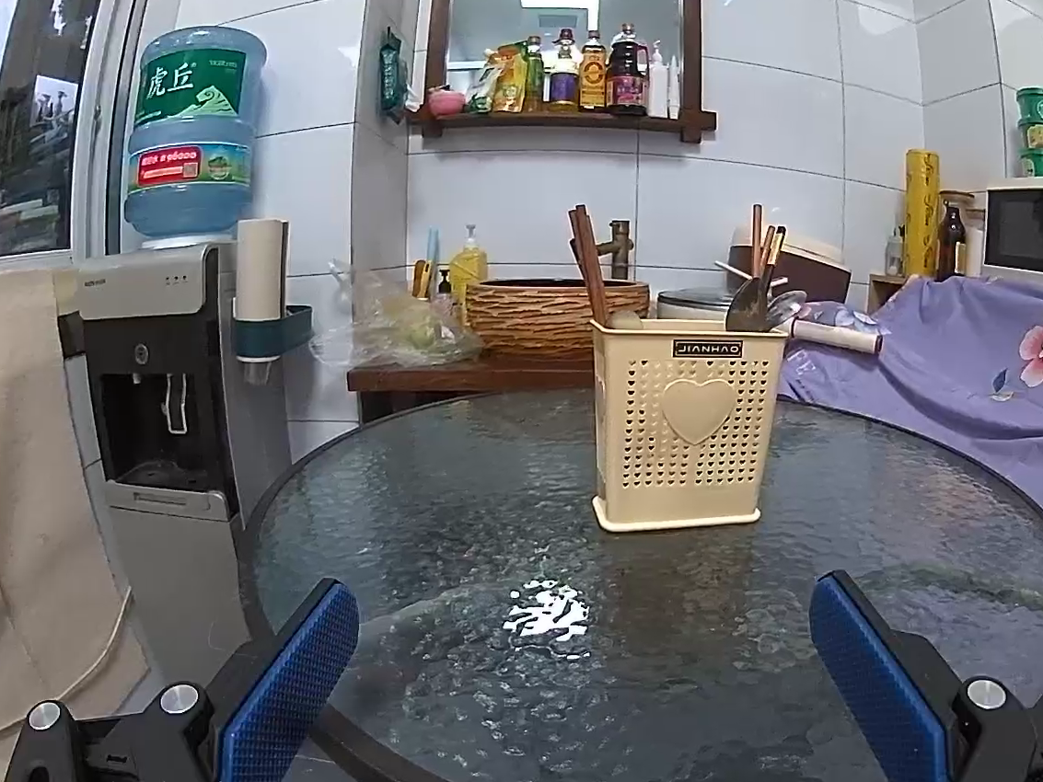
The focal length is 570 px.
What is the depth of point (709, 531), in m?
0.437
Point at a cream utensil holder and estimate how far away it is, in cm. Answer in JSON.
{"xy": [686, 433], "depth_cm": 41.7}
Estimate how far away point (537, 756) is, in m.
0.221
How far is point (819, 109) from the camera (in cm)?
132.6
